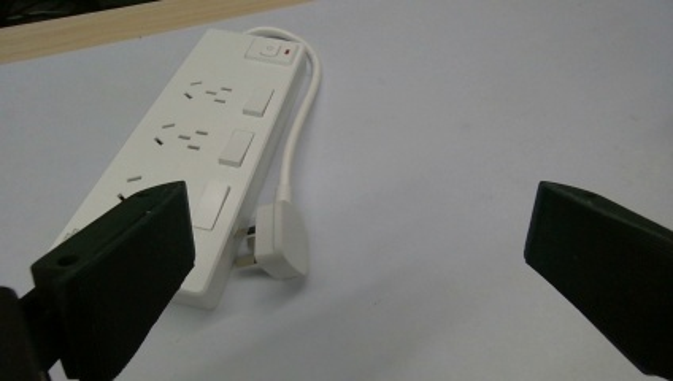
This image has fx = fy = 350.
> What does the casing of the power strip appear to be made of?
It appears to be made of plastic.
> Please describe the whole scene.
A white power strip with several sockets and switches lies on a pale surface, and its cord curves along one side to a plug resting beside it. Two dark gripper fingers reach in from the left and right edges of the view. The right part of the surface is largely empty, and a light wood-coloured strip is visible at the upper left.
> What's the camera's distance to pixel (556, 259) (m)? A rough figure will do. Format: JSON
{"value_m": 0.08}
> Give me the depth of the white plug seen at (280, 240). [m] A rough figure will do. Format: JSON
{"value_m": 0.17}
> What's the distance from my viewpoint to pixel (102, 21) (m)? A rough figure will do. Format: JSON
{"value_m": 0.34}
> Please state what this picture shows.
The picture shows a white power strip with its cord and plug lying on a pale surface, viewed between two dark gripper fingers.
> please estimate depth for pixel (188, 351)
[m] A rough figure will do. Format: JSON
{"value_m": 0.17}
